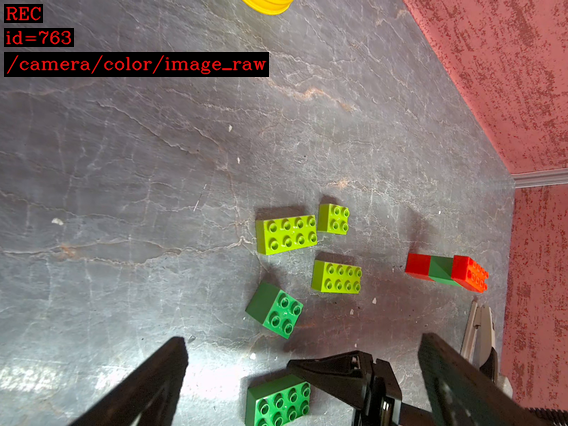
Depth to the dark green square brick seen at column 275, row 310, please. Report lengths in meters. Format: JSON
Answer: {"estimate_m": 0.211}
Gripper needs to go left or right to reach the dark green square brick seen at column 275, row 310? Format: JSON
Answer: {"estimate": "left"}
